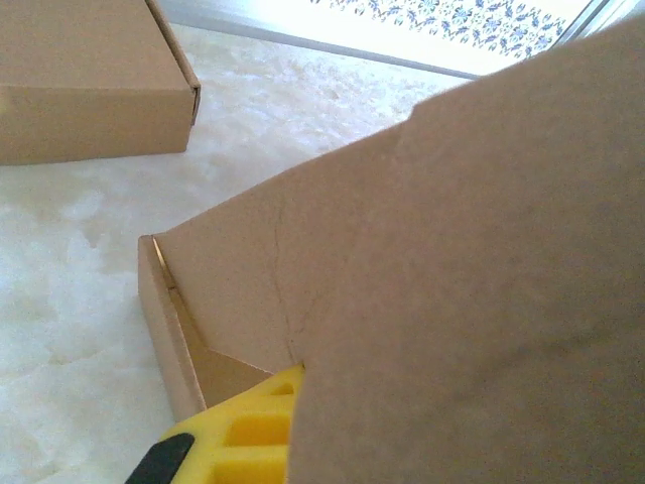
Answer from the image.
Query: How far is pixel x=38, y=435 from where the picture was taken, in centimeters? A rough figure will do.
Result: 16 cm.
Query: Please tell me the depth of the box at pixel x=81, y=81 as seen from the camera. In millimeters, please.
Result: 211 mm.
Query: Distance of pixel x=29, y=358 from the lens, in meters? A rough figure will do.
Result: 0.17 m.
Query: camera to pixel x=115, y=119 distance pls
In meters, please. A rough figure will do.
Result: 0.23 m.
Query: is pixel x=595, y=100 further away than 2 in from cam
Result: No.
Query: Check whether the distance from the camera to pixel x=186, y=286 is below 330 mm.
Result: Yes.
